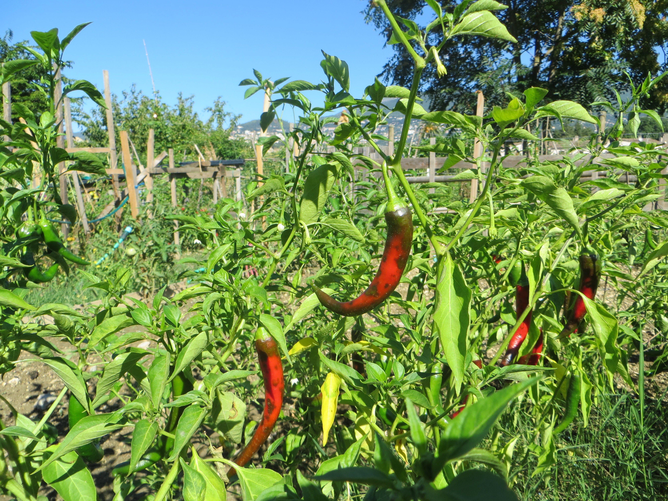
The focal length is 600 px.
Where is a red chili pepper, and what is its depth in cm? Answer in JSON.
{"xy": [270, 394], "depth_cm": 57.9}
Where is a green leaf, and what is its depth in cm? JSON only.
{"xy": [452, 316], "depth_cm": 44.1}
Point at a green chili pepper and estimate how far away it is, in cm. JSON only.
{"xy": [174, 413], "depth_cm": 56.0}
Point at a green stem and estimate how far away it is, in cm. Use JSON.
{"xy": [530, 304], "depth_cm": 58.0}
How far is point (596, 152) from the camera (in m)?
0.577
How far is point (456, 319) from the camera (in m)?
0.440
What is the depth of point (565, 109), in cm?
50.3
